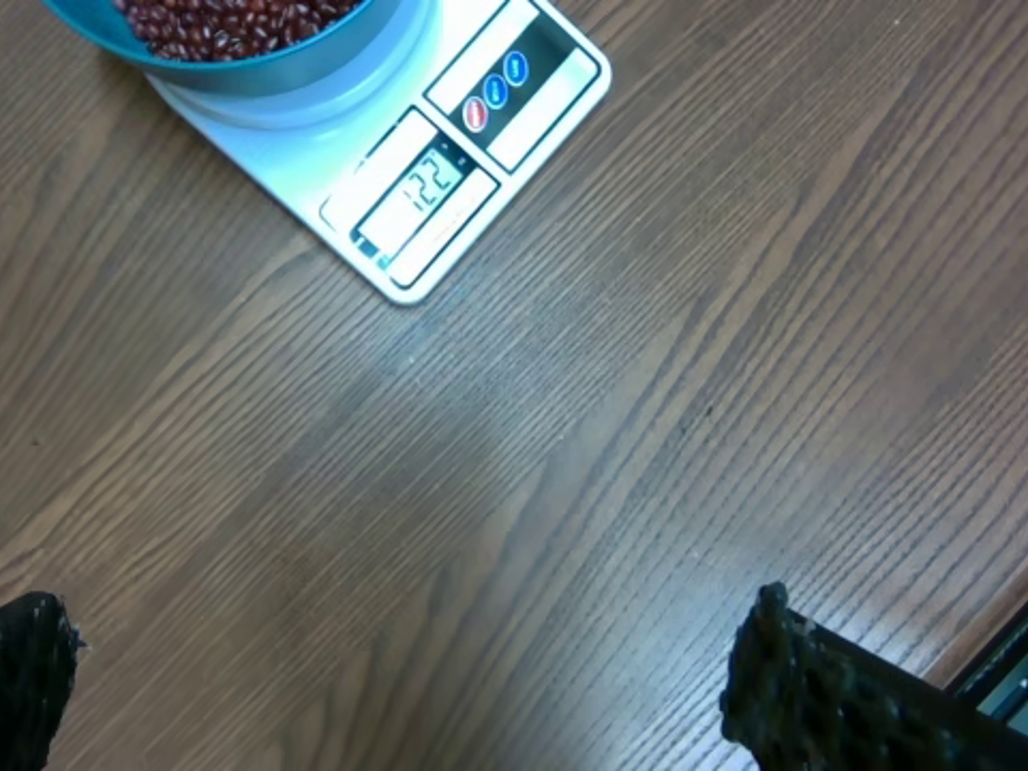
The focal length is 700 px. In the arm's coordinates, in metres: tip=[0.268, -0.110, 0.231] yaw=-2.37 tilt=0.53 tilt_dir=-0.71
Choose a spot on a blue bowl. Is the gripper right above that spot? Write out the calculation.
Blue bowl: pixel (273, 73)
Where the gripper would land: (434, 493)
Error right in the picture ≈ -0.062 m
Error up in the picture ≈ 0.163 m
Picture right, in the arm's axes = (cos(yaw), sin(yaw)) = (cos(-2.37), sin(-2.37)) = (-0.717, -0.697)
Picture up, in the arm's axes = (-sin(yaw), cos(yaw)) = (0.697, -0.717)
Move = error right · picture right + error up · picture up = -0.062 · (-0.717, -0.697) + 0.163 · (0.697, -0.717) = (0.158, -0.074) m
Goal = tip + move = (0.268, -0.110) + (0.158, -0.074) = (0.426, -0.184) m
Length of the move = √(0.158² + (-0.074)²) = 0.174 m
Lined up (within 0.02 m)? 0.174 ≥ 0.02, so no
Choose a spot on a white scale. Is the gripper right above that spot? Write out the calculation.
White scale: pixel (397, 150)
Where the gripper would land: (434, 493)
Error right in the picture ≈ -0.018 m
Error up in the picture ≈ 0.157 m
Picture right, in the arm's axes = (cos(yaw), sin(yaw)) = (cos(-2.37), sin(-2.37)) = (-0.717, -0.697)
Picture up, in the arm's axes = (-sin(yaw), cos(yaw)) = (0.697, -0.717)
Move = error right · picture right + error up · picture up = -0.018 · (-0.717, -0.697) + 0.157 · (0.697, -0.717) = (0.122, -0.100) m
Goal = tip + move = (0.268, -0.110) + (0.122, -0.100) = (0.390, -0.210) m
Length of the move = √(0.122² + (-0.100)²) = 0.158 m
Lined up (within 0.02 m)? 0.158 ≥ 0.02, so no
